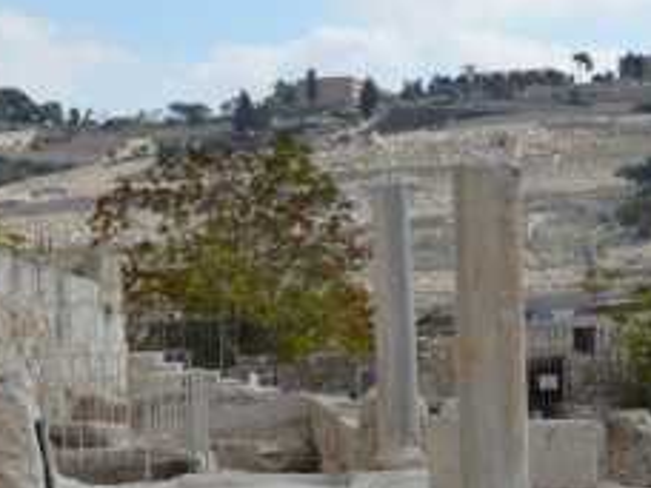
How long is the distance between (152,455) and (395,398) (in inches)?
109

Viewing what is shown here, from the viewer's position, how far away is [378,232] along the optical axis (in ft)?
52.6

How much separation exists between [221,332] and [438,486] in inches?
868

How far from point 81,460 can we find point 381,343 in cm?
338

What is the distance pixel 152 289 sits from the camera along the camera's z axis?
3563 centimetres

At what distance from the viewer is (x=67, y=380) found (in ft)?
58.1

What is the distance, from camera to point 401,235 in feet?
52.1

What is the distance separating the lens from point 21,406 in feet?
27.9

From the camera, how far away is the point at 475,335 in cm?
1079

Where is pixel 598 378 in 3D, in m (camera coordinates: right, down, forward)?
(4.74, 2.37, 34.03)

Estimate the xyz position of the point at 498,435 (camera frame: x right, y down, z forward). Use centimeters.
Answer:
(95, 106, 1066)

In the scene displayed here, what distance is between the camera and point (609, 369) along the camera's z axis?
34060 millimetres

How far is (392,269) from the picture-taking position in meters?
15.9

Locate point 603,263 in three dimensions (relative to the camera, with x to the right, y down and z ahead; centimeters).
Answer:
(1021, 79, 7221)

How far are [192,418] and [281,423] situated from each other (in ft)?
22.4

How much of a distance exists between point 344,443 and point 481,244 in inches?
350

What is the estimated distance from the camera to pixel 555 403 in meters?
33.7
